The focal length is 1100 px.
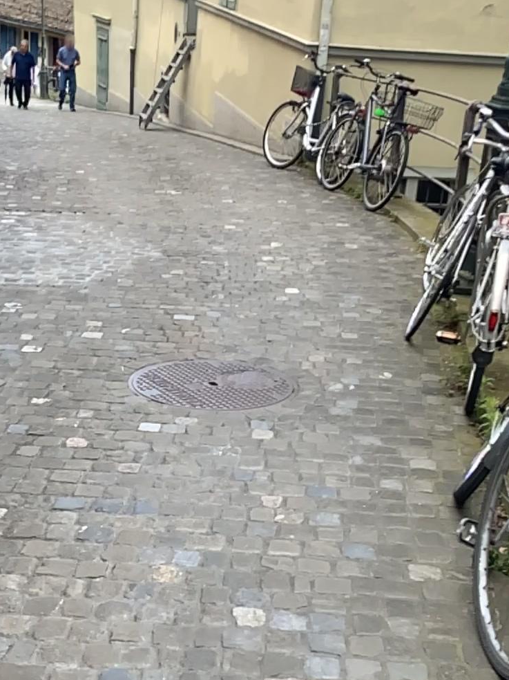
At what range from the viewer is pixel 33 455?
12.2ft

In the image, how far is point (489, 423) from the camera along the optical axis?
13.2ft

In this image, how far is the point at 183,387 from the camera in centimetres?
452

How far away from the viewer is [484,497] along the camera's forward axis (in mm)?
2900

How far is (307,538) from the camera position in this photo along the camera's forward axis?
323cm

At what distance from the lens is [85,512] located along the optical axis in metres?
3.31

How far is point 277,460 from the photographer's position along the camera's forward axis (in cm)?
380
